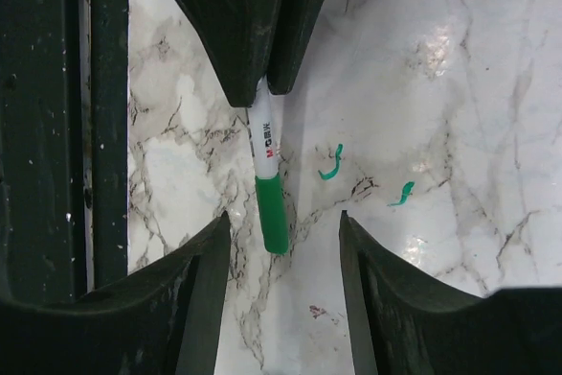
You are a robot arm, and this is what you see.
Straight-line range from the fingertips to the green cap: 0.7 inches.
